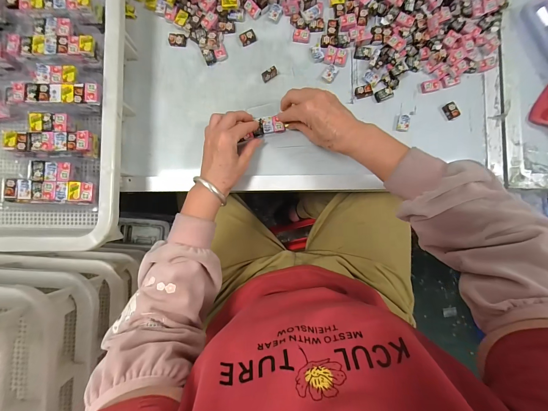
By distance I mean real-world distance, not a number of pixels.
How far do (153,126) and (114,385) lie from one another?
13.95 inches

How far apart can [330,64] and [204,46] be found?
0.206 meters

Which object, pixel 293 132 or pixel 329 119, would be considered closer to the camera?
pixel 329 119

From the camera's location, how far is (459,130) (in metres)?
0.406

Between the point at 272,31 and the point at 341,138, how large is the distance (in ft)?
0.771

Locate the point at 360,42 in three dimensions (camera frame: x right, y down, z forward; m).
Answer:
(0.139, -0.262, 0.403)

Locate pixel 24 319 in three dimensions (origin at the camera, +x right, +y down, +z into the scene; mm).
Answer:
(-258, 118, 259)

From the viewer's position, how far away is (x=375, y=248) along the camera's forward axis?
47.2cm

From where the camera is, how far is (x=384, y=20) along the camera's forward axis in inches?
15.82

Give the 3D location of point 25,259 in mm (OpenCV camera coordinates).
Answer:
(-387, 84, 389)

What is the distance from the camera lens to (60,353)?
30.9 centimetres

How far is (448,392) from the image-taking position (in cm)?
17.4

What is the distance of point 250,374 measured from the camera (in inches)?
8.23

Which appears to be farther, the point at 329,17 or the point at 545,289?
the point at 329,17

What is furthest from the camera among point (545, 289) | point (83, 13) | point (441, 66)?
point (441, 66)

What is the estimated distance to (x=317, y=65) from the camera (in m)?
0.410

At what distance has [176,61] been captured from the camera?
41.7 cm

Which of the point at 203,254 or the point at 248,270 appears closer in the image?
the point at 203,254

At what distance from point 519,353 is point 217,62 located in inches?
19.59

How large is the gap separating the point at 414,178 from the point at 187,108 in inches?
13.94

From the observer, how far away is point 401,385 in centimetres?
18.9

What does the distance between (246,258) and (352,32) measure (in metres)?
0.437

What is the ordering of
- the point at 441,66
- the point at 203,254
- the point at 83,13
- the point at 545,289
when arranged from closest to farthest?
the point at 545,289 → the point at 203,254 → the point at 83,13 → the point at 441,66
